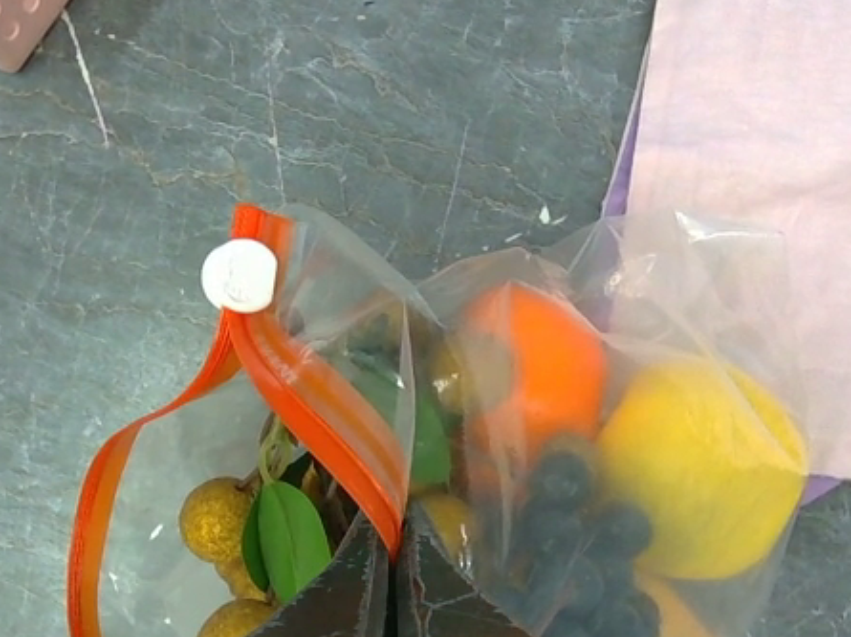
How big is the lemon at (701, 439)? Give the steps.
Physical size ~ 8.3 cm
Endpoints: (701, 360), (701, 578)
Size in pixels = 578 - 360 = 218 px
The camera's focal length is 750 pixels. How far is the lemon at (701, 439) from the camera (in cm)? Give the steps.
Depth = focal length * physical size / size in pixels = 750 * 8.3 / 218 = 28.6 cm
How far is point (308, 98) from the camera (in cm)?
33.5
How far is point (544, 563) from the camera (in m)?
0.26
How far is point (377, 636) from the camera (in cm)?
8.6
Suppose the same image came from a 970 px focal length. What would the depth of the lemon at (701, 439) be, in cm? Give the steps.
Depth = focal length * physical size / size in pixels = 970 * 8.3 / 218 = 36.9 cm
